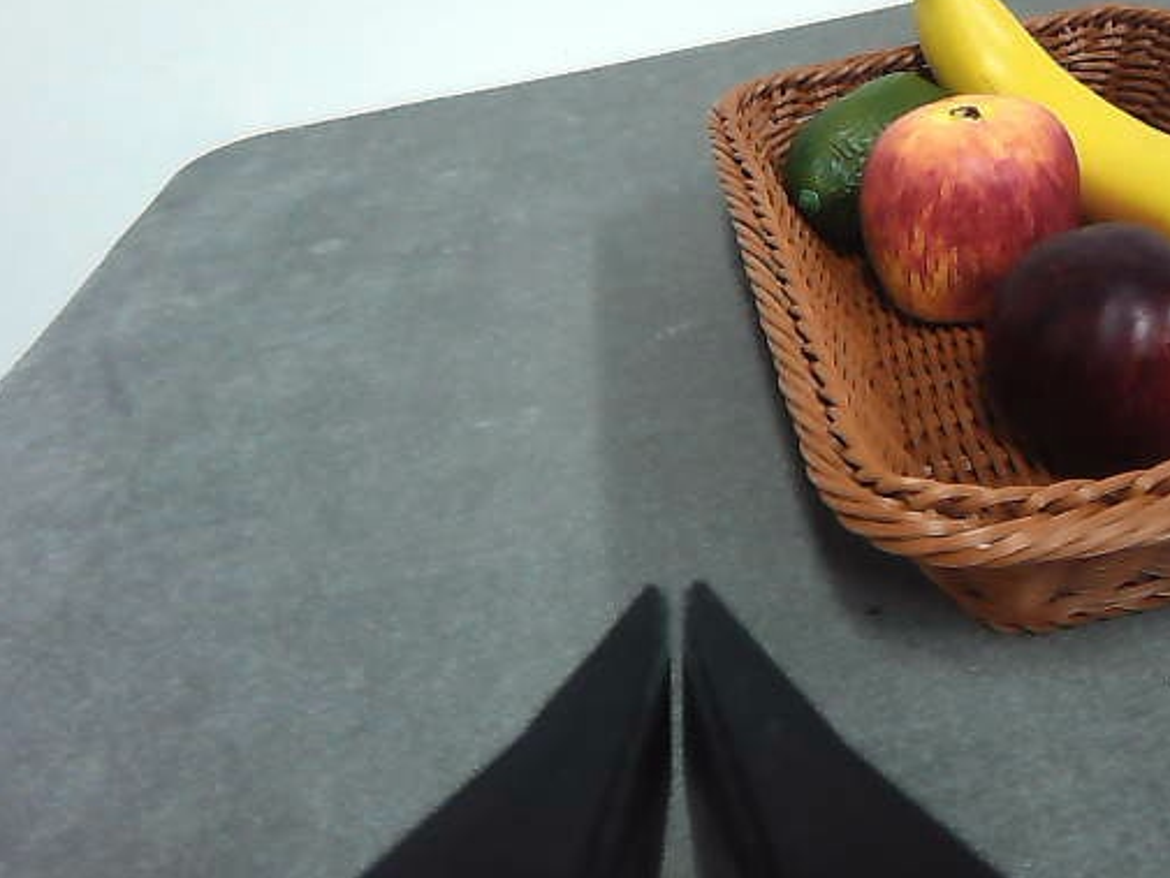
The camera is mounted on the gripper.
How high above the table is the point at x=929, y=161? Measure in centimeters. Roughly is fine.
Measured up from the table, the point at x=929, y=161 is at 7 cm.

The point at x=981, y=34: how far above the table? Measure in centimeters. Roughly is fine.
Relative to the table, the height of the point at x=981, y=34 is 8 cm.

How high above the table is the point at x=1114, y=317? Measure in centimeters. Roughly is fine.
Relative to the table, the height of the point at x=1114, y=317 is 6 cm.

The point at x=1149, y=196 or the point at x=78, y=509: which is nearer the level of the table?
The one that's lower is the point at x=78, y=509.

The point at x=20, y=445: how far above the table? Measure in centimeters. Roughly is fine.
The point at x=20, y=445 is 0 cm above the table.

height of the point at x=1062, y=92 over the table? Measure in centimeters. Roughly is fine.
The point at x=1062, y=92 is 6 cm above the table.

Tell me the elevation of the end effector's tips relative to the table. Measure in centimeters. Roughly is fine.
To bring its tips level with the table, the hand must descend 12 cm.

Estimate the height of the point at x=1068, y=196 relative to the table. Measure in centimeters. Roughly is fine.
Relative to the table, the height of the point at x=1068, y=196 is 5 cm.

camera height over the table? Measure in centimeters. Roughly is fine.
The camera is 21 cm above the table.

